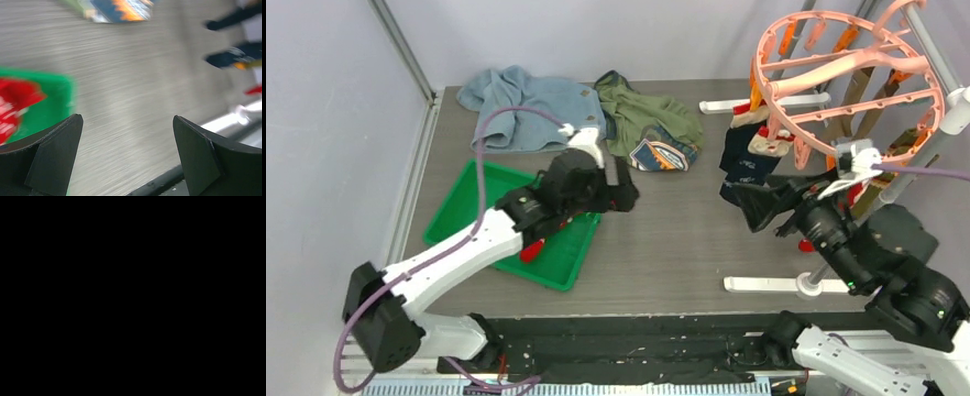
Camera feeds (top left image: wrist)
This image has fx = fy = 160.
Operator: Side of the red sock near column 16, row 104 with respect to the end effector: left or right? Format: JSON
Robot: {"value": "left"}
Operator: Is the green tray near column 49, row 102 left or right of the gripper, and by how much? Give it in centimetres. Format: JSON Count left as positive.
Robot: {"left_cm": 14.6}
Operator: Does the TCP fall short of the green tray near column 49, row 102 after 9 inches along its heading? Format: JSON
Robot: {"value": false}
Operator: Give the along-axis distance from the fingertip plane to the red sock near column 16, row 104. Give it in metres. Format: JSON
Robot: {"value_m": 0.070}
